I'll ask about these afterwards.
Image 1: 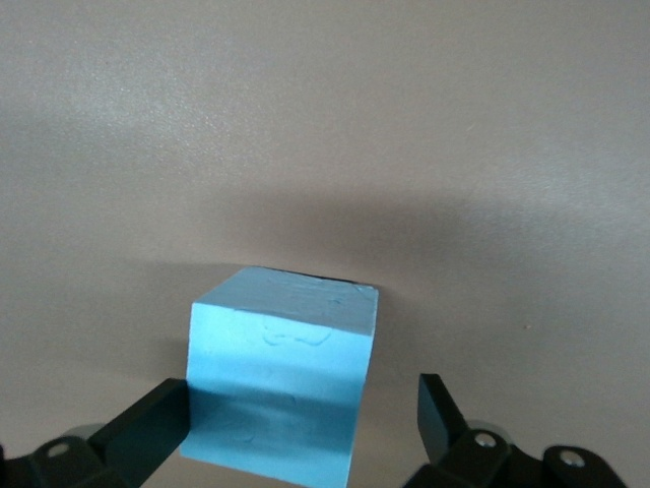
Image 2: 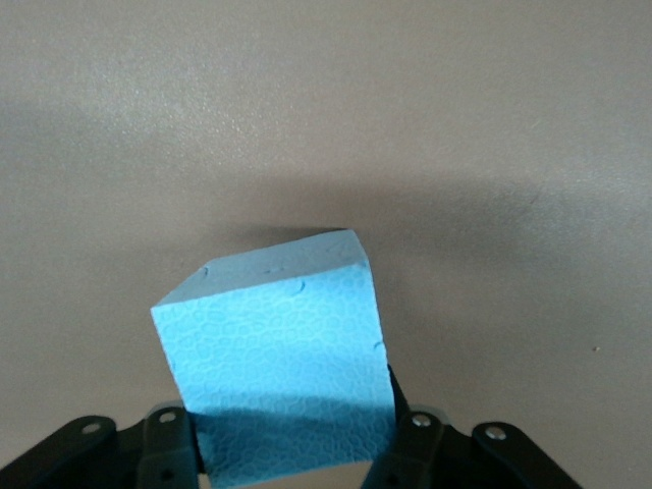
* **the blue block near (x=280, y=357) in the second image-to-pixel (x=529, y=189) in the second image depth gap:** 1.9 inches
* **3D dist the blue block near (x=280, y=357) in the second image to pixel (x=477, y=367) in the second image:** 4.1 inches
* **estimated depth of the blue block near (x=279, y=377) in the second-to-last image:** 5.3 inches
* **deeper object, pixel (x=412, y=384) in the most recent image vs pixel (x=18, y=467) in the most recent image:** Pixel (x=412, y=384) in the most recent image
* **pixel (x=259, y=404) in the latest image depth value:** 4.6 inches
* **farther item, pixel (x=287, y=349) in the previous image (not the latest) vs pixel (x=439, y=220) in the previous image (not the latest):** Pixel (x=439, y=220) in the previous image (not the latest)
